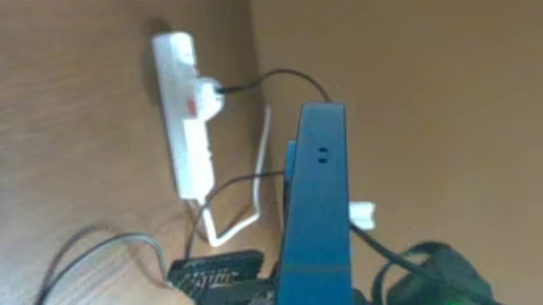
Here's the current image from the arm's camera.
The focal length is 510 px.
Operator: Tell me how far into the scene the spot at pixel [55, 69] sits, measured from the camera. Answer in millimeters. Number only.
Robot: 455
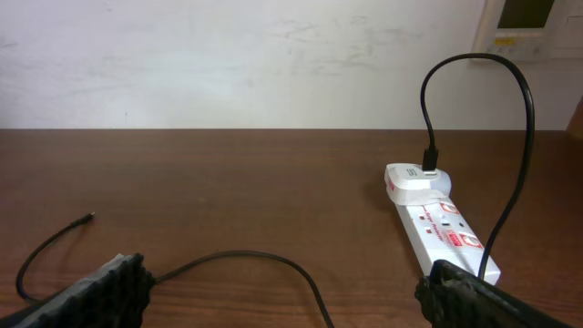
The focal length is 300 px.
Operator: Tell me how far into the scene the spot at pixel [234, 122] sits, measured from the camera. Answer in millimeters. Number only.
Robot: 629
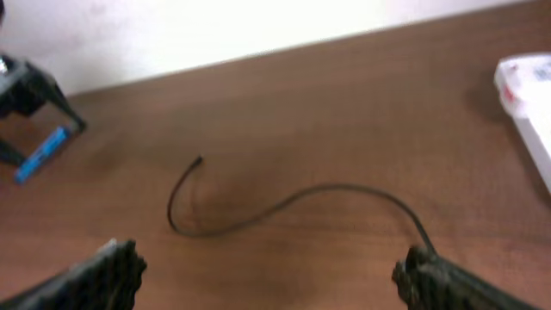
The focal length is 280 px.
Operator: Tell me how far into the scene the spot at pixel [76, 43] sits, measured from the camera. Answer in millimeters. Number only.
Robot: 672
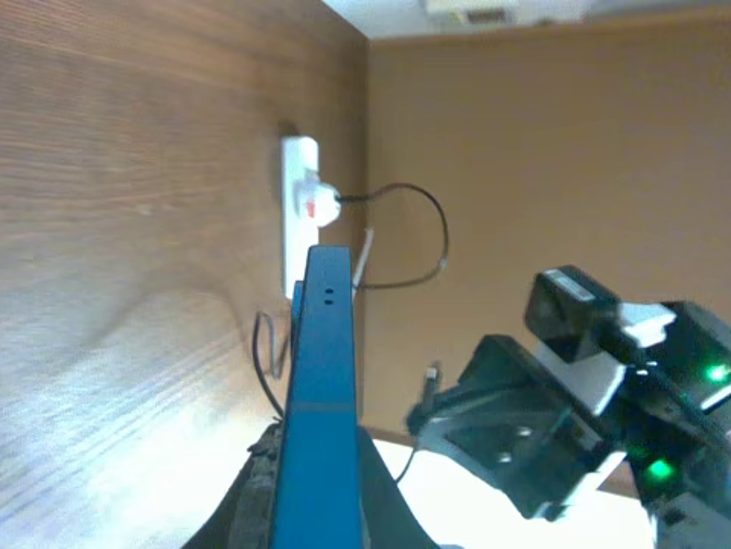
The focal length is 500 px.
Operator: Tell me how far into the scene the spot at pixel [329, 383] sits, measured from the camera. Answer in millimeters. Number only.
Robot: 92
